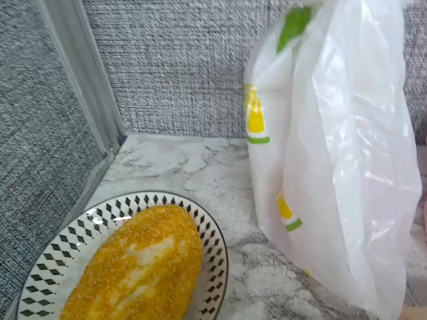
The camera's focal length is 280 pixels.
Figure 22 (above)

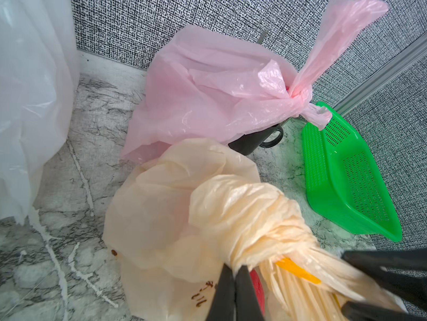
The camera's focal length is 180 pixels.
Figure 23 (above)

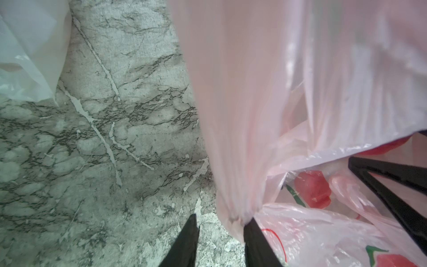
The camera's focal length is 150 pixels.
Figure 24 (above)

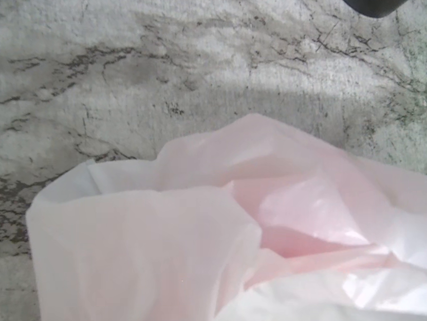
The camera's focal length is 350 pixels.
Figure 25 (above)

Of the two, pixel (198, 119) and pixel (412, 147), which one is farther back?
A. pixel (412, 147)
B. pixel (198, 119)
A.
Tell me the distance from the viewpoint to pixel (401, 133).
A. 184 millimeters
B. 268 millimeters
B.
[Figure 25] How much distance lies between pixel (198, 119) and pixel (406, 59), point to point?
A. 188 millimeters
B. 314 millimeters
A.
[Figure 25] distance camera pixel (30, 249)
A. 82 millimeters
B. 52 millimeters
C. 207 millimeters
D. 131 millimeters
D.
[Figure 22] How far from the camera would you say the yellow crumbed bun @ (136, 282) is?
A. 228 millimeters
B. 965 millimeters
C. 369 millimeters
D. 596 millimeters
A.
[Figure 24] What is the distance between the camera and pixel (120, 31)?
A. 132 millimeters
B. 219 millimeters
B.
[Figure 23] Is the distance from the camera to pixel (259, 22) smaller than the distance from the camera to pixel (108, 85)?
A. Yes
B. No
B.
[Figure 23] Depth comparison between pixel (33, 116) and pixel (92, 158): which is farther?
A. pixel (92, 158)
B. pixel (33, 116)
A.
